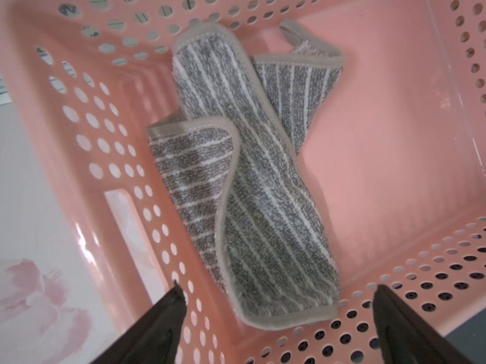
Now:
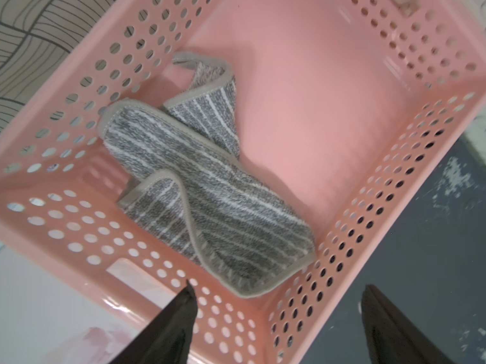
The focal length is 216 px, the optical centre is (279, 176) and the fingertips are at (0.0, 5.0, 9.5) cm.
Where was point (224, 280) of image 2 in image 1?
[231, 284]
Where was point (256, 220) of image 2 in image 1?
[285, 233]
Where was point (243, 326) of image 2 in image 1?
[214, 359]
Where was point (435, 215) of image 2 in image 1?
[485, 334]
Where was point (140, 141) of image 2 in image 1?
[210, 78]
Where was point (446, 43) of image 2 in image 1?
out of view
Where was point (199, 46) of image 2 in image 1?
[309, 28]
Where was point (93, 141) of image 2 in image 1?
[162, 51]
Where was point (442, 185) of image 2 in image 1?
out of view
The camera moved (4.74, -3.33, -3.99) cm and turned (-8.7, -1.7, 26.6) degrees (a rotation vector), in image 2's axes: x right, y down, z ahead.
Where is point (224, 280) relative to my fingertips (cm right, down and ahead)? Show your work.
In image 1: (231, 284)
Lens distortion: small
Corrected for the turn = (231, 284) rotated by (8.7, 1.7, -26.6) degrees = (283, 254)
Parallax in x = 283 - 224 = 59 px
Pixels from centre = 283 - 279 = 4 px
Depth = (focal length * move right - pixels from centre * move ahead) / parallax = (216 * 4.74 - 4 * (-3.99)) / 59 = (1023.84 - (-15.96)) / 59 = 1039.8 / 59 = 17.6 cm
Right of the camera: about -4.5 cm
Down from the camera: about 8.0 cm
From the fingertips = (right, down, depth) - fingertips = (-4.5, 8.0, 17.6) - (0.0, 5.0, 9.5) = (-4.5, 3.0, 8.1) cm
Would closing now pinch that exact spot? no
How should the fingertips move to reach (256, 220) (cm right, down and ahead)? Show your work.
In image 1: (285, 233)
Lens distortion: small
Corrected for the turn = (285, 233) rotated by (8.7, 1.7, -26.6) degrees = (308, 190)
Parallax in x = 308 - 256 = 52 px
Pixels from centre = 308 - 279 = 29 px
Depth = (focal length * move right - pixels from centre * move ahead) / parallax = (216 * 4.74 - 29 * (-3.99)) / 52 = (1023.84 - (-115.71)) / 52 = 1139.55 / 52 = 21.9 cm
Right of the camera: about -2.4 cm
Down from the camera: about 4.2 cm
From the fingertips = (right, down, depth) - fingertips = (-2.4, 4.2, 21.9) - (0.0, 5.0, 9.5) = (-2.4, -0.8, 12.4) cm
Would closing now pinch that exact spot? no
